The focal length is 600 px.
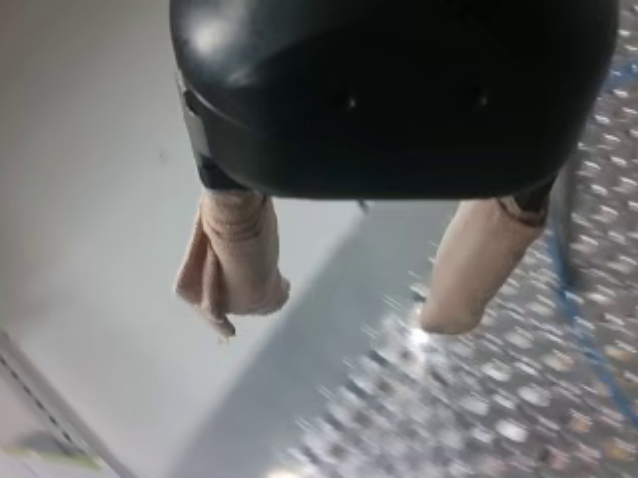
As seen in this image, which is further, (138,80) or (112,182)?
(138,80)

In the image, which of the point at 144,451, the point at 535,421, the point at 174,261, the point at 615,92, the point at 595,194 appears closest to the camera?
the point at 535,421

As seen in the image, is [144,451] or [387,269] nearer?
[387,269]

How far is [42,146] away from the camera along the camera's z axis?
4.925ft

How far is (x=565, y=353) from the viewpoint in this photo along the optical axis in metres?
0.285

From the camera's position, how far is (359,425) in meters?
0.299

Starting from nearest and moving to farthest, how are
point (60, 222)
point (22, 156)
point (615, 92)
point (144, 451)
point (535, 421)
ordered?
point (535, 421), point (615, 92), point (144, 451), point (60, 222), point (22, 156)

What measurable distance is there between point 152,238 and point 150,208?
7.6cm

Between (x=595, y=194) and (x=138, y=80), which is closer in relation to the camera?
(x=595, y=194)

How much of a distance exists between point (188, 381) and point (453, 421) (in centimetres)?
90.4

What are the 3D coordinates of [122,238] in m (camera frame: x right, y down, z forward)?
(-0.417, -0.002, 1.295)

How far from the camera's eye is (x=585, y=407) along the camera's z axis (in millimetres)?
272

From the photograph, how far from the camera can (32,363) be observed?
1.219 meters

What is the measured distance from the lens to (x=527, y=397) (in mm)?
281

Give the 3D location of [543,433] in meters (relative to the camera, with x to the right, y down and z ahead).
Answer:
(0.102, 0.088, 0.273)

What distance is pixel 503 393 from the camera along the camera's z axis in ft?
0.937

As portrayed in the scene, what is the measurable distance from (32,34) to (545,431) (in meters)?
1.843

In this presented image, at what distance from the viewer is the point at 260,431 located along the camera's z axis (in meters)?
0.313

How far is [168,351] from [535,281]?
37.62 inches

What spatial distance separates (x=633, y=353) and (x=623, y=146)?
11.5 centimetres

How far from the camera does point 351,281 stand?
0.336 metres

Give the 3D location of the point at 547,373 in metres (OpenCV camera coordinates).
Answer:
(0.108, 0.064, 0.284)

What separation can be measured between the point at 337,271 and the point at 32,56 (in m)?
1.645
